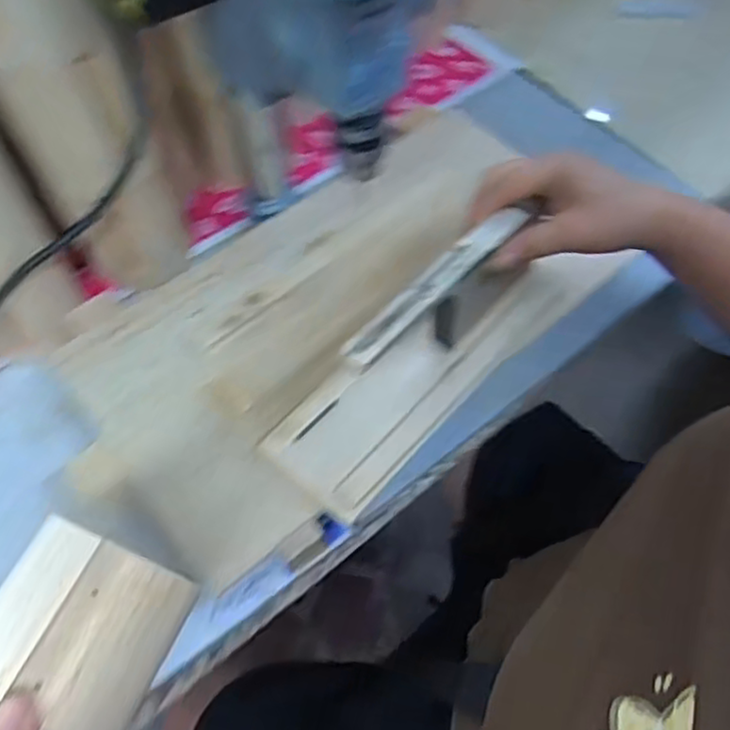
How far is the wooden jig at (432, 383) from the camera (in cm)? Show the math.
Opposite edges: (337, 518), (627, 252)
Real span ≈ 26.6 cm
Span in pixels = √((627 − 337)² + (518 − 252)²) = 394 px
Focal length ≈ 700 px
Depth = focal length × real span ÷ span in pixels = 700 × 26.6 ÷ 394 = 47.3 cm
